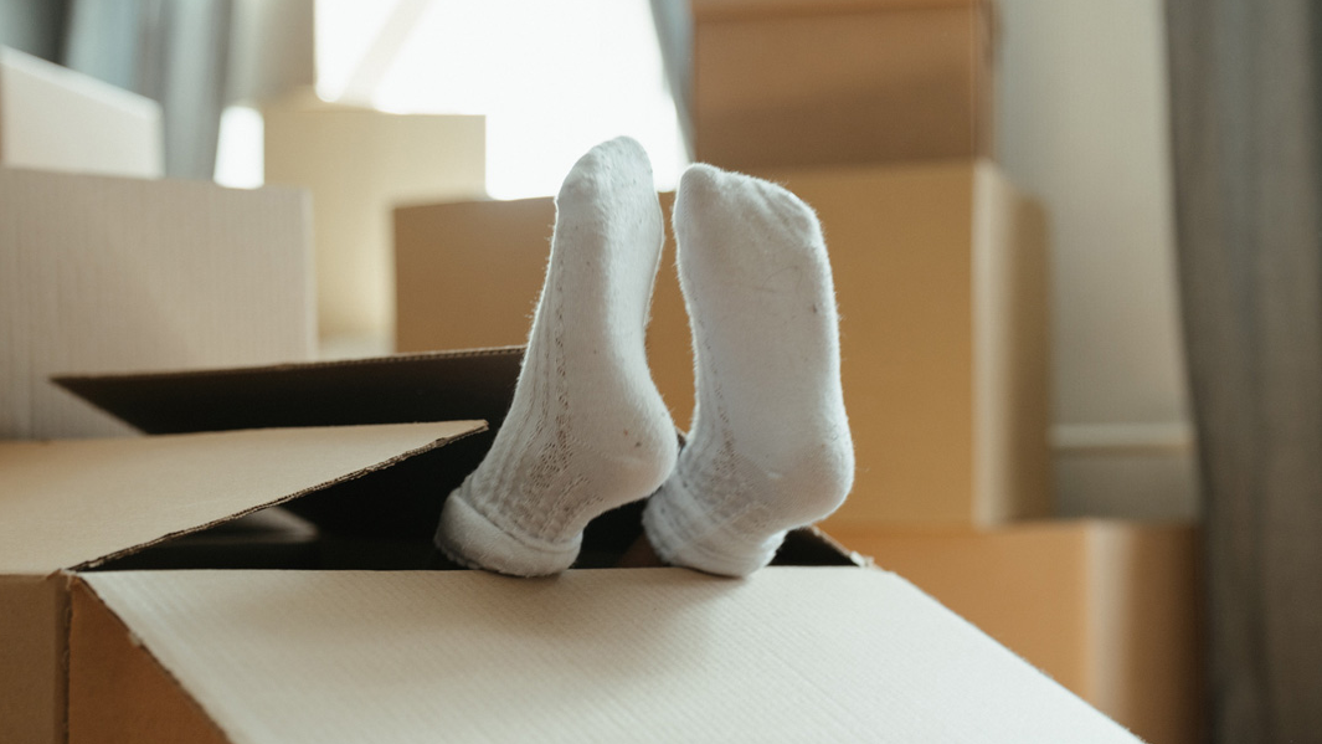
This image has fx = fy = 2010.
Prompt: Could you tell me how far apart the cardboard box lid at x=629, y=729 and the cardboard box at x=893, y=328 really are? [metres] No need to be exact.
Response: About 0.8 m

Prompt: Looking at this picture, how long is the cardboard box at x=893, y=328? [metres] No need to be exact.
Response: About 0.5 m

Prompt: I need to know which of the cardboard box lid at x=629, y=729 and the cardboard box at x=893, y=328 is farther from the camera.
Response: The cardboard box

